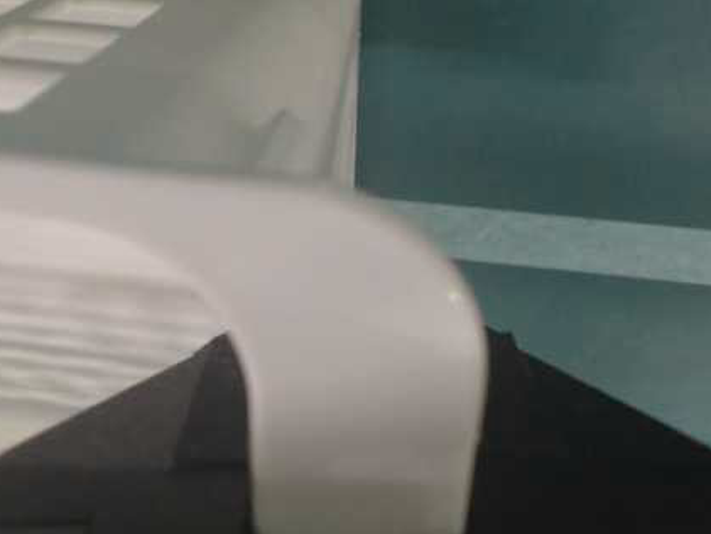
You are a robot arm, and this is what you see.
I'm trying to tell which is farther from the camera, the point at (374,190) or the point at (151,215). Answer in JSON.
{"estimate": "point at (374,190)"}

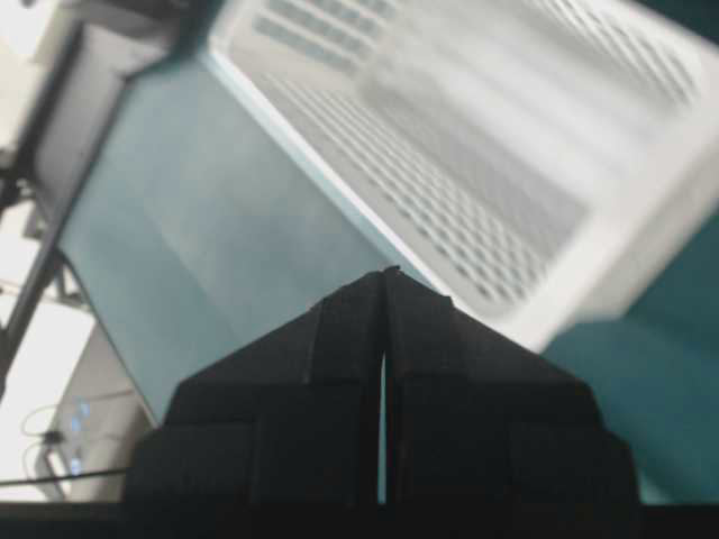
I'm trying to tell which is farther from the camera, the point at (677,261) or the point at (254,85). Answer in JSON.
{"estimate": "point at (254,85)"}

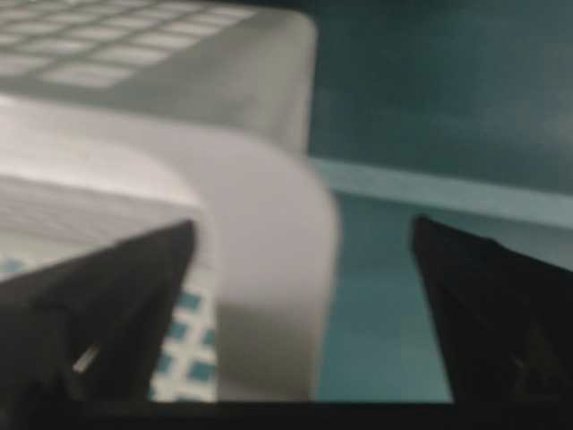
I'm trying to tell which is farther from the camera, the point at (170,381) or the point at (26,111). Answer in JSON.
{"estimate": "point at (170,381)"}

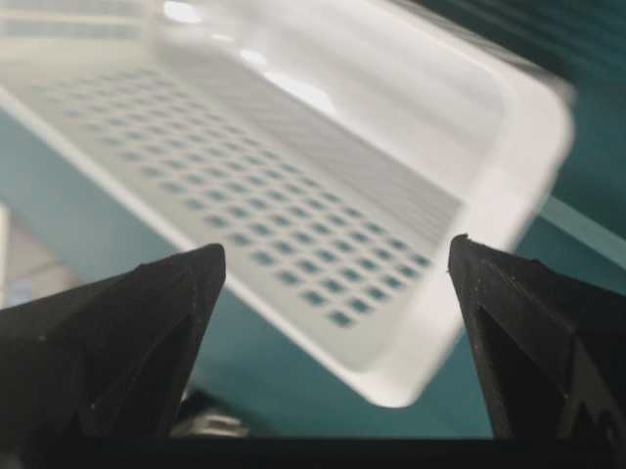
I'm trying to tell which is farther from the camera, the point at (500,199) or the point at (340,315). Answer in JSON.
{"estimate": "point at (340,315)"}

